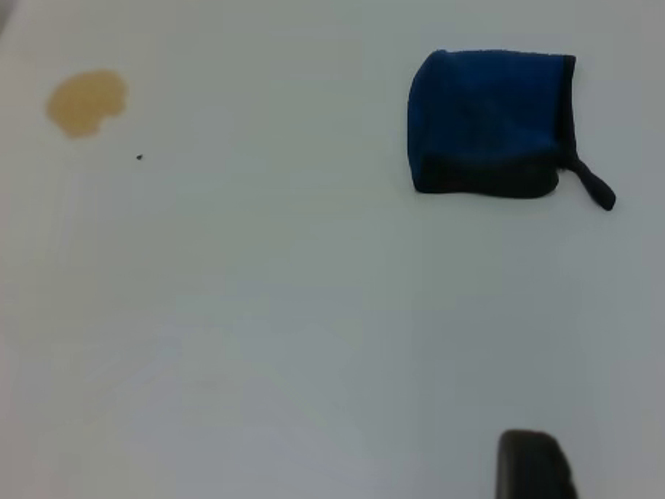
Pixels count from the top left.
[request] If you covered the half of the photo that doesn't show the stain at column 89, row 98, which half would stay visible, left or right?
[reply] left
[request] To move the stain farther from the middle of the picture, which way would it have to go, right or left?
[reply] left
